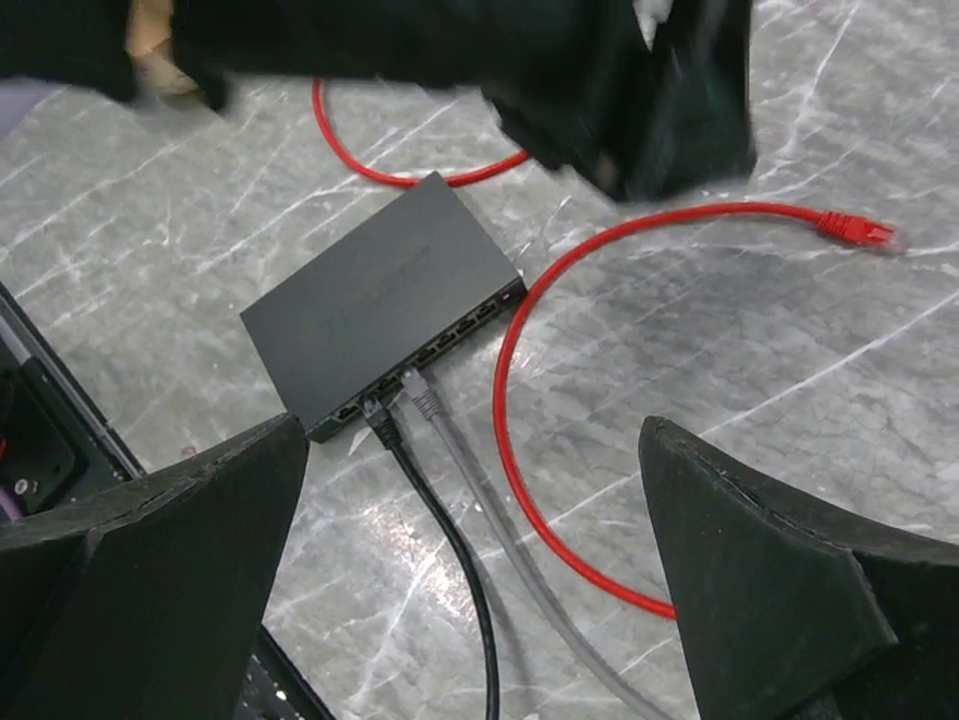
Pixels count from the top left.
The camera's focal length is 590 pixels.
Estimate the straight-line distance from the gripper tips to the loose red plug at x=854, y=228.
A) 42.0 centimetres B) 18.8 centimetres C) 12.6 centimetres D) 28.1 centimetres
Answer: D
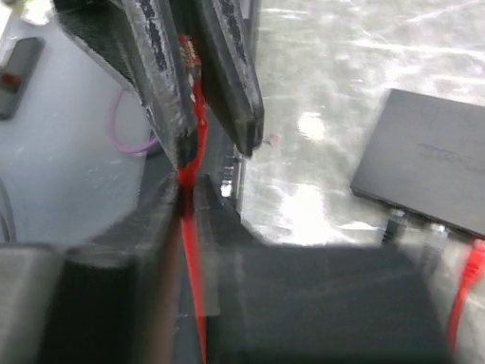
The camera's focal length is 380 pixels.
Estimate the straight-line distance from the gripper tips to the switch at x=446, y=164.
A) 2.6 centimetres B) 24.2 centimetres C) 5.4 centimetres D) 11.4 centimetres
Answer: B
